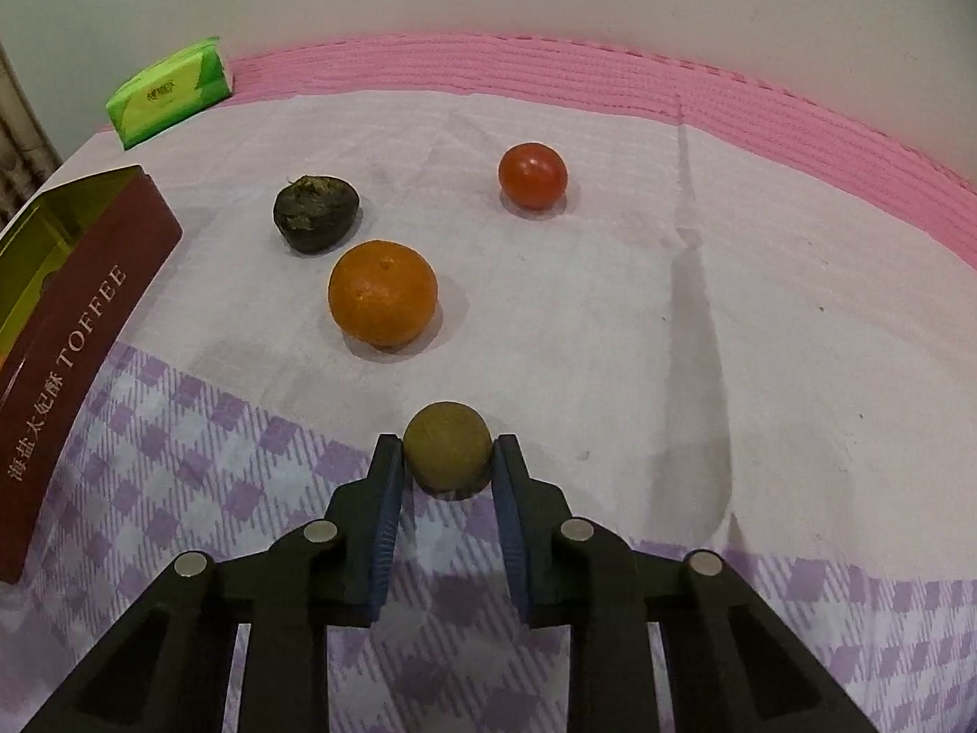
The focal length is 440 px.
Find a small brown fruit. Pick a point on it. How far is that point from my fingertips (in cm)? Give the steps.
Where the fingertips would meet: pixel (449, 456), depth: about 12.9 cm
Small brown fruit: pixel (447, 448), depth: about 10.9 cm
Ahead = object depth - fingertip depth = 10.9 - 12.9 = -2.0 cm
Right of the fingertips: about -0.1 cm
Down from the fingertips: about -0.8 cm
Total distance = sqrt(ahead^2 + right^2 + down^2) = sqrt((-2.0)^2 + (-0.1)^2 + (-0.8)^2) = 2.2 cm
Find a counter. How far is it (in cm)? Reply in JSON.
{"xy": [590, 295], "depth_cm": 16.0}
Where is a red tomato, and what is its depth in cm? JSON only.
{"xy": [531, 175], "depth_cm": 17.5}
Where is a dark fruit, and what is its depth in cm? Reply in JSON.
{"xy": [316, 212], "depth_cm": 17.9}
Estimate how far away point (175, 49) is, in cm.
44.7
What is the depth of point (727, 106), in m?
0.246
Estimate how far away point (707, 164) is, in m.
0.203
